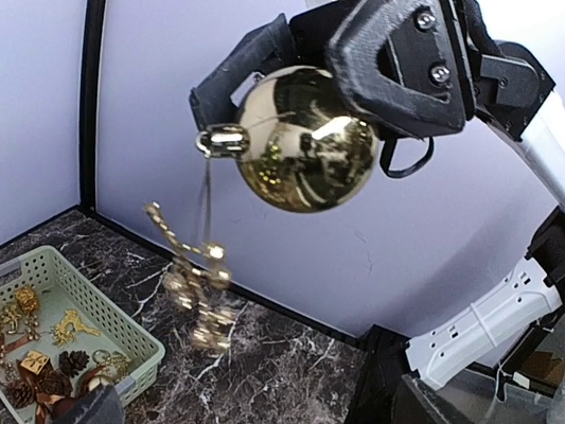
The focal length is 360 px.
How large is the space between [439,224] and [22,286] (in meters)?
0.693

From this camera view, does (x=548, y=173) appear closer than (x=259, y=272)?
Yes

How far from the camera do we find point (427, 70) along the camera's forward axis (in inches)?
4.88

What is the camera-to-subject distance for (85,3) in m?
0.591

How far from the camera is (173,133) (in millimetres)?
676

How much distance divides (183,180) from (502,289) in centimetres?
59.0

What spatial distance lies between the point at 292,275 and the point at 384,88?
624 mm

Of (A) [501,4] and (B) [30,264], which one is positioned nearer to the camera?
(A) [501,4]

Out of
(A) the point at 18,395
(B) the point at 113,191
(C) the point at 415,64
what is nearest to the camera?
(C) the point at 415,64

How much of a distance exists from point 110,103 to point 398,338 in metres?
0.766

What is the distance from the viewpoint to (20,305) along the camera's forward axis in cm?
46.7

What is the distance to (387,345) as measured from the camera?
2.071ft

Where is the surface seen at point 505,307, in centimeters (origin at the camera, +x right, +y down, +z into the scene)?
(24.9, 10.4, 34.4)

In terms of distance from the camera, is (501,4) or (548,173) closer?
(548,173)

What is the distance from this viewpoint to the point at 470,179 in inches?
20.13

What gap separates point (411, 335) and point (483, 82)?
0.568 metres

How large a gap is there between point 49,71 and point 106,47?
0.135 m

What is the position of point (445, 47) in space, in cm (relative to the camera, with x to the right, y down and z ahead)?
(6.4, -6.3, 12.2)

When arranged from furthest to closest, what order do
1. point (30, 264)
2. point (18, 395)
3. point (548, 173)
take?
point (30, 264) > point (18, 395) > point (548, 173)

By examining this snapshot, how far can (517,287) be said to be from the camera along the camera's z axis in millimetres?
344

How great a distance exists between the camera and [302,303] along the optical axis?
0.718 meters

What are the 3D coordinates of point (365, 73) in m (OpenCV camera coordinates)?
(0.022, -0.036, 0.089)

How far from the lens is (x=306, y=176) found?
103 millimetres
